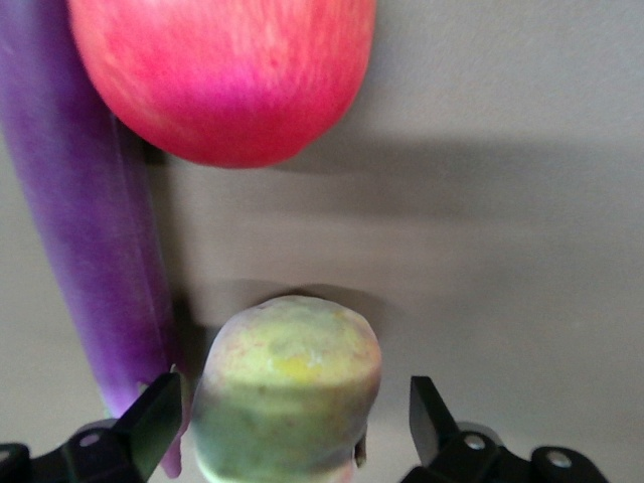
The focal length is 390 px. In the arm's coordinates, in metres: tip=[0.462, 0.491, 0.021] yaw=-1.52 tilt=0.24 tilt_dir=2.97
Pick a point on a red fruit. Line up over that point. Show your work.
Red fruit: at (226, 83)
Going straight down, the gripper lands at: (298, 384)
Error right in the image ≈ -0.006 m
Error up in the image ≈ 0.116 m
Image right, in the arm's axes = (cos(yaw), sin(yaw)) = (cos(-1.52), sin(-1.52)) = (0.051, -0.999)
Image up, in the arm's axes = (-sin(yaw), cos(yaw)) = (0.999, 0.051)
Move = error right × image right + error up × image up = -0.006 × (0.051, -0.999) + 0.116 × (0.999, 0.051) = (0.116, 0.012) m
Goal = tip + move = (0.462, 0.491) + (0.116, 0.012) = (0.578, 0.503) m
Distance to move = √(0.116² + 0.012²) = 0.117 m
Lined up before moving (within 0.02 m)? 0.117 ≥ 0.02, so no
